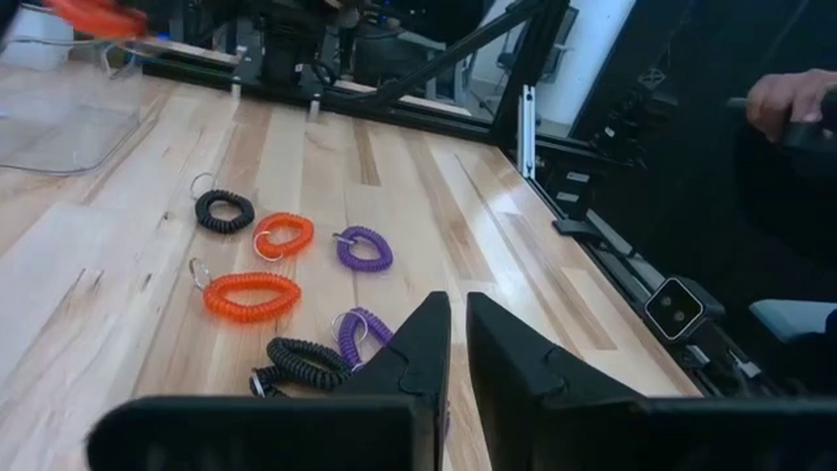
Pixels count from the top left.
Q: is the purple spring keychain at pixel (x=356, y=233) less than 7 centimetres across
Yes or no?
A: yes
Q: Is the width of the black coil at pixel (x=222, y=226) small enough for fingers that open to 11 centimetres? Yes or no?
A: yes
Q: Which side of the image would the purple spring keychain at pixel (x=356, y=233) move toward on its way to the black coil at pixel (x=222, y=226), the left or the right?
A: left
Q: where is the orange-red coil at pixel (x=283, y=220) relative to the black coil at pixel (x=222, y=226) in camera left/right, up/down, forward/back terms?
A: right: 3.7 centimetres, up: 0.7 centimetres and forward: 3.2 centimetres
